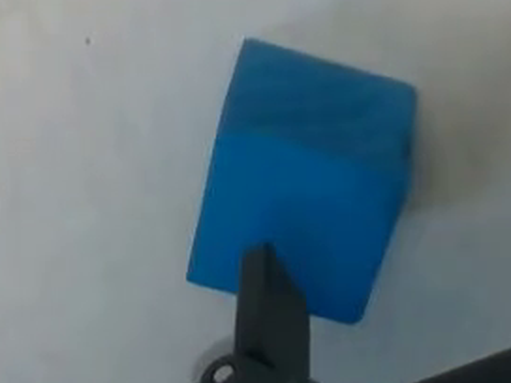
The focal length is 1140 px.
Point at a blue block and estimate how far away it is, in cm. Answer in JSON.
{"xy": [309, 177], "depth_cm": 27.6}
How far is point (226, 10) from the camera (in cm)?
30.7
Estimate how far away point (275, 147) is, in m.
0.27
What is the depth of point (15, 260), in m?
0.37
